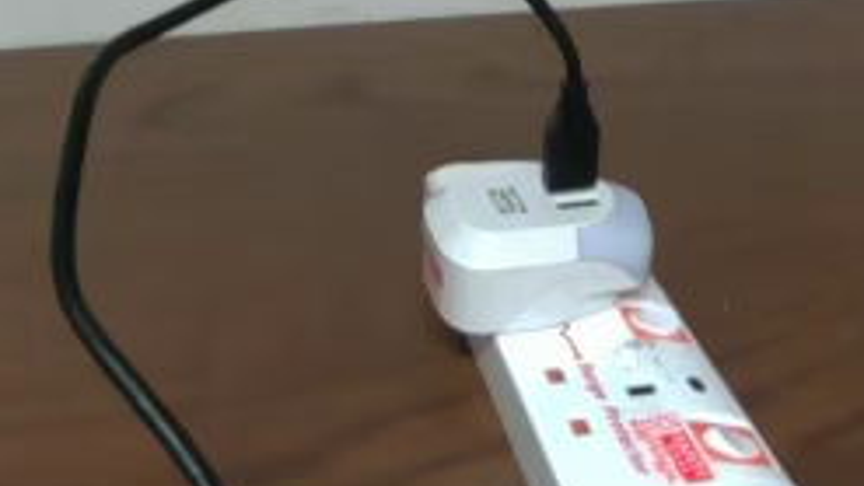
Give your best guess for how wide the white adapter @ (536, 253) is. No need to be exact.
I'd put it at 68 millimetres.

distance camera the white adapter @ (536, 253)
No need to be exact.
339 millimetres.

